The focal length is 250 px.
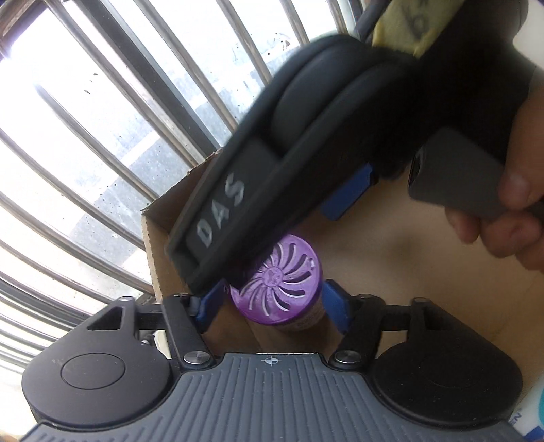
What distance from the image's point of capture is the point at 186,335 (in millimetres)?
74

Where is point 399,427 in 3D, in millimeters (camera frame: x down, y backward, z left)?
(42, -38, -25)

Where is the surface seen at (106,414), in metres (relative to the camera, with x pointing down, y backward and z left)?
(0.041, -0.035, 0.038)

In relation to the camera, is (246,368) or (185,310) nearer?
(246,368)

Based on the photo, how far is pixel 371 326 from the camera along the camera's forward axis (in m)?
0.080

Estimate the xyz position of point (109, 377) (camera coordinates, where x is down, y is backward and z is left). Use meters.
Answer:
(0.038, -0.046, 0.043)

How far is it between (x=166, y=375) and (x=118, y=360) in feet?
0.049

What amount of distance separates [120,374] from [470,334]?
100 millimetres

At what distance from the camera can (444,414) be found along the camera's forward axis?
0.120 ft

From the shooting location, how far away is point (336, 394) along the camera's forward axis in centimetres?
4.8

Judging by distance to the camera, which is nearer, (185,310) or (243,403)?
(243,403)

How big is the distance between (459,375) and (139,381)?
8.0cm

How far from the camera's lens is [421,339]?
0.063 m

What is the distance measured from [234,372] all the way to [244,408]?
0.013m

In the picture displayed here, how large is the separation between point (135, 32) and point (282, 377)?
55.4 centimetres

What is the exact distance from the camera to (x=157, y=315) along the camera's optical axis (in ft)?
0.294

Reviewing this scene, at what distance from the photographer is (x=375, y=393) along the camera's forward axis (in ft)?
0.154

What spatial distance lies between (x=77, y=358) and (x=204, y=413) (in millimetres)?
41

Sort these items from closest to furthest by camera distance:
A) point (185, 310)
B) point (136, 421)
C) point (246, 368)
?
point (136, 421) → point (246, 368) → point (185, 310)

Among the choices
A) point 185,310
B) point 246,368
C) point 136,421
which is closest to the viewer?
point 136,421

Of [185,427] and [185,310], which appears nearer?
[185,427]

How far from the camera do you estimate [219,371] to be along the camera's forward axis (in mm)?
56

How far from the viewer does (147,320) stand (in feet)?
0.275
